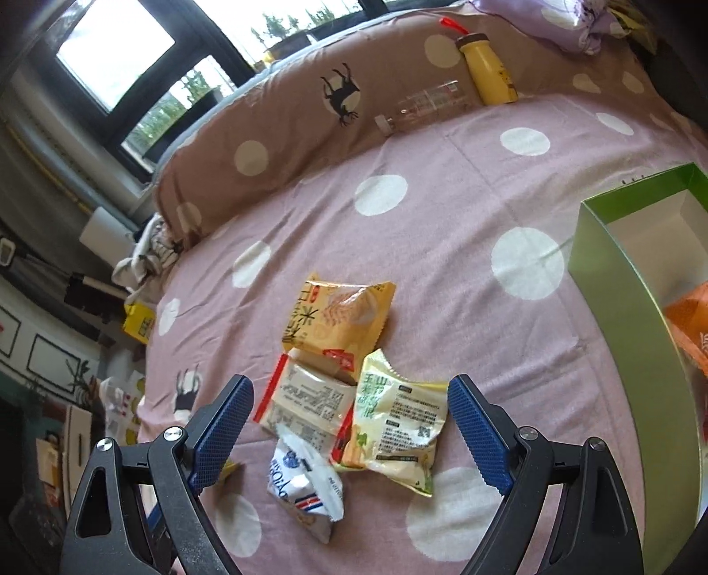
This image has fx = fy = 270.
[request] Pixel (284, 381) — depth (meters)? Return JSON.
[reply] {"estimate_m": 0.230}
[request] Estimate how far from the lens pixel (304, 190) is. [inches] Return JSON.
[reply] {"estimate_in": 15.3}
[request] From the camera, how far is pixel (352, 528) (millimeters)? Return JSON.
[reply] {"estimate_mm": 149}
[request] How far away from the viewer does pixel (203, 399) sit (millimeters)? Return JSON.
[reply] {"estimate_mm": 267}
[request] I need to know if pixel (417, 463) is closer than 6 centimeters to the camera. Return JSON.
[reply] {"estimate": false}
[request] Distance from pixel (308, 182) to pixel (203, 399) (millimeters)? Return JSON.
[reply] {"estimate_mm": 347}
